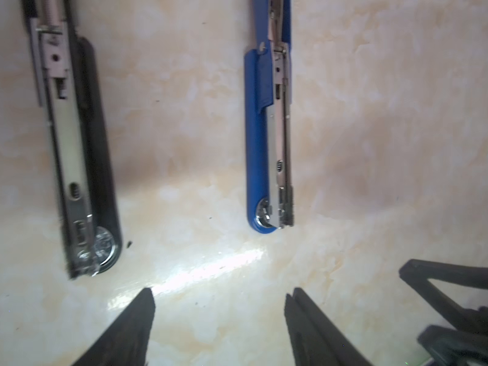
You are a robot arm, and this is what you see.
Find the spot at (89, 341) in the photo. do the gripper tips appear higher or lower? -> Higher.
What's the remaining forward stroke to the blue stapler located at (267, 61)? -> 12.2 cm.
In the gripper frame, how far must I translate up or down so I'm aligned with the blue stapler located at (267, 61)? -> Up 9.5 cm.
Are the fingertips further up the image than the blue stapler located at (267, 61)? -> No.
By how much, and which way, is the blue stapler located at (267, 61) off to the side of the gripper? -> Right 4.0 cm.
